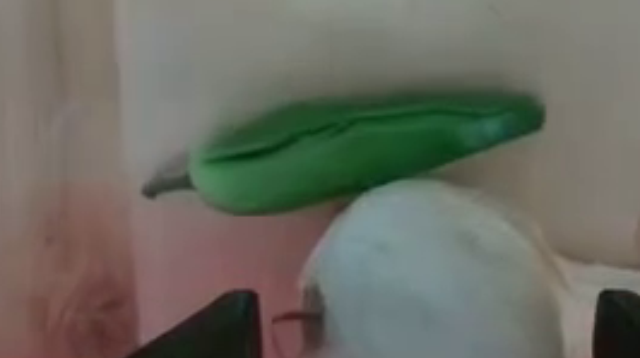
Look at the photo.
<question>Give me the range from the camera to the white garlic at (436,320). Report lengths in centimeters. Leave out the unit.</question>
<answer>10</answer>
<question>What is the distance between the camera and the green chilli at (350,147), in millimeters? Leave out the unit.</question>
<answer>115</answer>
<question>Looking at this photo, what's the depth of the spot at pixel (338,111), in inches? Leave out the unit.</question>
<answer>5</answer>
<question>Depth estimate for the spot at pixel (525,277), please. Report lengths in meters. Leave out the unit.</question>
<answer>0.11</answer>
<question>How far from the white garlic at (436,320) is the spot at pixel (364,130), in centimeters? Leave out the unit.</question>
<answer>3</answer>
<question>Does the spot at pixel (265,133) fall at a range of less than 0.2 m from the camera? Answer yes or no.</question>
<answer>Yes</answer>
